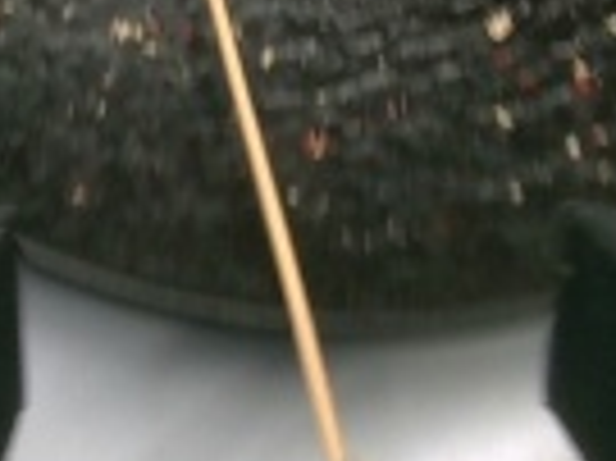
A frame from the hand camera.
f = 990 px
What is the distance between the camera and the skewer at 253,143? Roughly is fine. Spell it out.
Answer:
Seventeen centimetres.
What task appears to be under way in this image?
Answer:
The task is not clear from this image alone, although it may involve handling the thin stick.
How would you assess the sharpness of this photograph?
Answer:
The photograph is rather blurry, with little fine detail visible.
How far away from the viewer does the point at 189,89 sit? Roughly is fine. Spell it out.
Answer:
Eighteen centimetres.
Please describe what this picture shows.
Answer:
The picture shows a thin, light-brown stick running diagonally across a dark, textured surface with scattered pale and reddish specks, above a smooth whitish-grey area with dark shapes at both sides.
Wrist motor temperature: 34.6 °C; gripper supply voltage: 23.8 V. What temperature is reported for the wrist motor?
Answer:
34.6 °C
